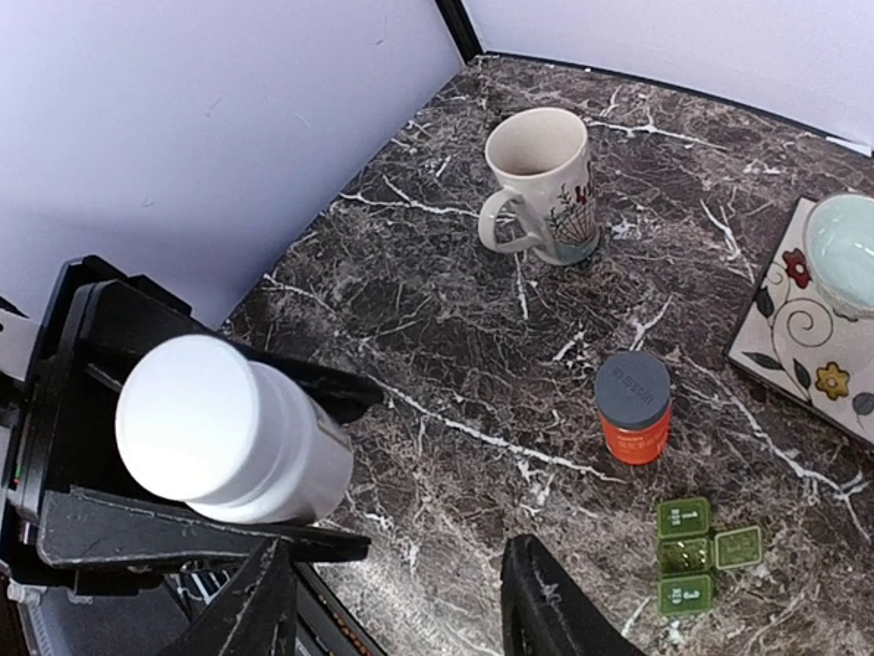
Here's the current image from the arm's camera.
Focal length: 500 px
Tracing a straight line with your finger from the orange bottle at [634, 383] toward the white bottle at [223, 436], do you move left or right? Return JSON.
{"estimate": "left"}
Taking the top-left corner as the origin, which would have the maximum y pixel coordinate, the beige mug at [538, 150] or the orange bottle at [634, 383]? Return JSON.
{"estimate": "the orange bottle"}
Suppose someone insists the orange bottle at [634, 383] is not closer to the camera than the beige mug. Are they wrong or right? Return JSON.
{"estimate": "wrong"}
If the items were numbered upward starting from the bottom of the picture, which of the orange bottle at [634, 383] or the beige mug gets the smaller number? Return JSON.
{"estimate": "the orange bottle"}
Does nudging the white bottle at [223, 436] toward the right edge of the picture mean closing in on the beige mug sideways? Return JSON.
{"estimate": "yes"}
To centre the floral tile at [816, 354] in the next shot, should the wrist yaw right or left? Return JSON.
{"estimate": "right"}
